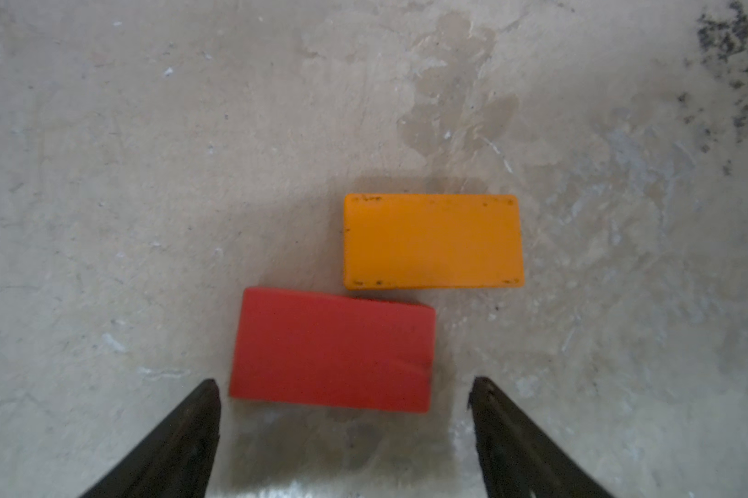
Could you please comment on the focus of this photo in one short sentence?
The photo looks slightly soft and blurry.

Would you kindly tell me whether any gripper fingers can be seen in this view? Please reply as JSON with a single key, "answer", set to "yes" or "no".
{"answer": "yes"}

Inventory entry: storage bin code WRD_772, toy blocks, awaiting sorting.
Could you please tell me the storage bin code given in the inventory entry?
WRD_772

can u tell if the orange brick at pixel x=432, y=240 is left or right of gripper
right

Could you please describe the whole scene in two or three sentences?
Two rectangular blocks, one red and one orange, lie on a worn grey surface with stains and scuff marks. The orange block is above and to the right of the red one in the view. Two dark gripper fingers reach in from the bottom edge, on either side of the lower part of the red block.

